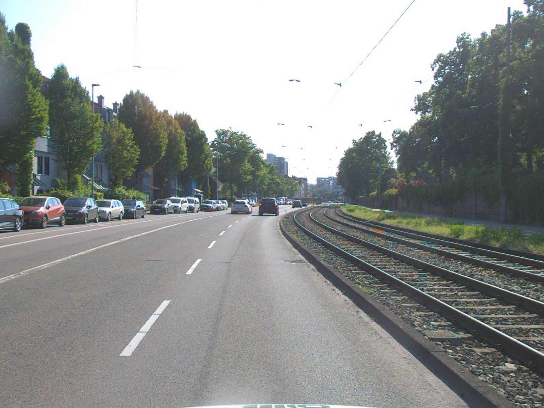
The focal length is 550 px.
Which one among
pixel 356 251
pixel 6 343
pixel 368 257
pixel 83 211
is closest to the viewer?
pixel 6 343

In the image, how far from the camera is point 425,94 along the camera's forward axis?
2436 inches

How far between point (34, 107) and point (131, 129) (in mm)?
24087

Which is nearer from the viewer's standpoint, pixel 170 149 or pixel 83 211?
pixel 83 211

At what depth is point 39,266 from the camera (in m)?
11.7

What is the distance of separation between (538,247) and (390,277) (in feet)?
23.6

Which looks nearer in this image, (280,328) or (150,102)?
(280,328)

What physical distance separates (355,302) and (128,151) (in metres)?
54.1

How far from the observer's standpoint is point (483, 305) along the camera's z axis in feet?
28.1

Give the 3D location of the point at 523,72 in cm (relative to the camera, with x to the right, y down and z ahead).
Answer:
(1668, -827, 3680)

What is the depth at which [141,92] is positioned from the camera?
62.3 meters

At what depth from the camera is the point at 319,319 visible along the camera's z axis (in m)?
7.04

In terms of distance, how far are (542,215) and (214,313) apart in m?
26.5

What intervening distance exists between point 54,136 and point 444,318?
41564 mm

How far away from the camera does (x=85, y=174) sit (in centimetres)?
4933

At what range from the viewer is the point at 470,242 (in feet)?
65.6

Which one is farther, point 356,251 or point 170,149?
point 170,149

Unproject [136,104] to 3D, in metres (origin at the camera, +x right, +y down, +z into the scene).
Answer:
(-15.07, -10.55, 60.57)

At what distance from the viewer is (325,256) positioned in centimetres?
1460

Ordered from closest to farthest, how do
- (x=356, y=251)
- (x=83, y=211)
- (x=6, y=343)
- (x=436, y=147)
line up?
(x=6, y=343)
(x=356, y=251)
(x=83, y=211)
(x=436, y=147)

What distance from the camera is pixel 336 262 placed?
43.4 feet

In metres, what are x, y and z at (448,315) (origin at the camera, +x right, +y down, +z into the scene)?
(2.44, 1.46, 7.65)

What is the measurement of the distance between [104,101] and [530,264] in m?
65.4
